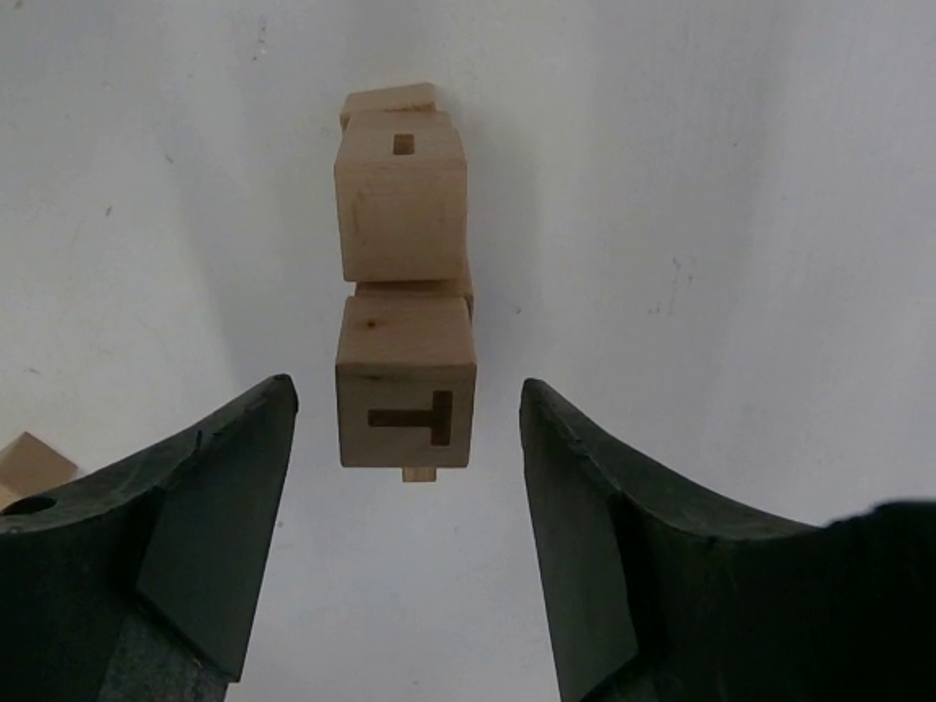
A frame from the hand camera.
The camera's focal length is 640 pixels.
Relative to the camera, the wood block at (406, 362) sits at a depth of 136 millimetres.
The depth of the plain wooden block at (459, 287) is 160 millimetres.
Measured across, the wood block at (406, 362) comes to 29 millimetres.
